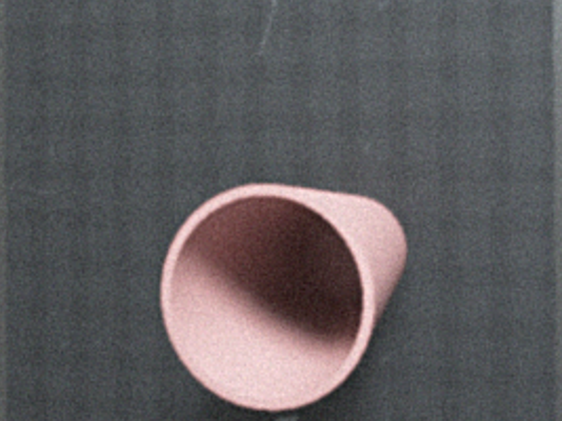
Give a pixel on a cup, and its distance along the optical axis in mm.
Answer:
[278,291], 314 mm

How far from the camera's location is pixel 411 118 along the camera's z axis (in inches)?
12.71

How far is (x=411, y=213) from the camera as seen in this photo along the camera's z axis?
32.7 cm

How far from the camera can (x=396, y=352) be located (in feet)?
1.097

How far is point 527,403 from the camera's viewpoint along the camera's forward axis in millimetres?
315

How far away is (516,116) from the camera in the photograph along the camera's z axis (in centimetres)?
30.6

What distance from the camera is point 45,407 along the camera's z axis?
0.401 meters
